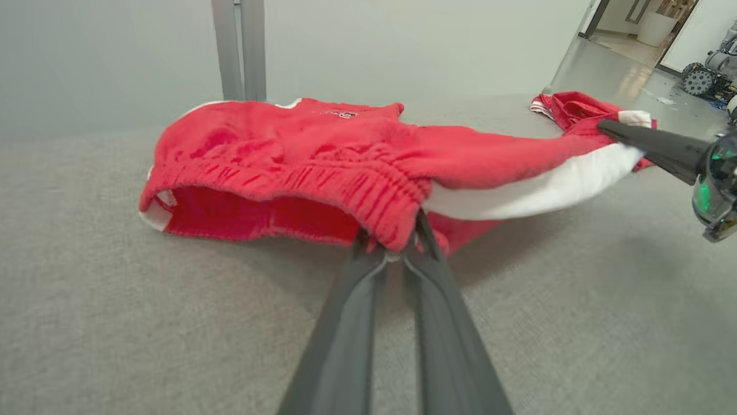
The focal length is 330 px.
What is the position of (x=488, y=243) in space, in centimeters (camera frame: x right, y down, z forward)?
(9.0, 2.7, 23.9)

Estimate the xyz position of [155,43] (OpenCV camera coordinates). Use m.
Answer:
(-0.323, -0.250, 0.487)

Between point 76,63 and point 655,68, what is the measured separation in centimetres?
484.1

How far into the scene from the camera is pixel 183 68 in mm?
527

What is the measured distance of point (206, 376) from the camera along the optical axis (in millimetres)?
150

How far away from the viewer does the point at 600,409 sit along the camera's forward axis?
0.168 metres

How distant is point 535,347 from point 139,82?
62.7 centimetres

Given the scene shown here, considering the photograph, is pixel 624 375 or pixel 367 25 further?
pixel 367 25

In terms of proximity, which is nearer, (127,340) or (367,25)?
(127,340)

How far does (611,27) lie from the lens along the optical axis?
3914mm

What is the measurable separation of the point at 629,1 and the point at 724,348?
542.0cm

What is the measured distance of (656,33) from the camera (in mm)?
3791

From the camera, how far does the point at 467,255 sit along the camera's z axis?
8.95 inches

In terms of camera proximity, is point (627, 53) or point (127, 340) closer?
point (127, 340)

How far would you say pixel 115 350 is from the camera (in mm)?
152

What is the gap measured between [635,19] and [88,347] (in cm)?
591.2

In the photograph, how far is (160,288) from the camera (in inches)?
6.97

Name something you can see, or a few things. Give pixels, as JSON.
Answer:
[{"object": "gathered elastic waistband", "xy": [331, 185]}]
